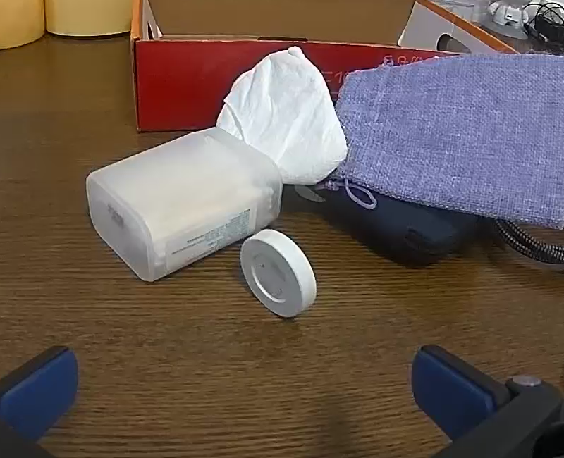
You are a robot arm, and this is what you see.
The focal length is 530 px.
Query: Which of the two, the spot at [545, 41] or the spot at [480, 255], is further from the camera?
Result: the spot at [545, 41]
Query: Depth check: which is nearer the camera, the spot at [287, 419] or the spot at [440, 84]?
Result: the spot at [287, 419]
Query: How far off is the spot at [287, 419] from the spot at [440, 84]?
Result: 19.9 centimeters
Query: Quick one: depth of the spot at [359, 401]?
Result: 21.0 centimeters
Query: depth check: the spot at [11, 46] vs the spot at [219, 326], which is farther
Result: the spot at [11, 46]
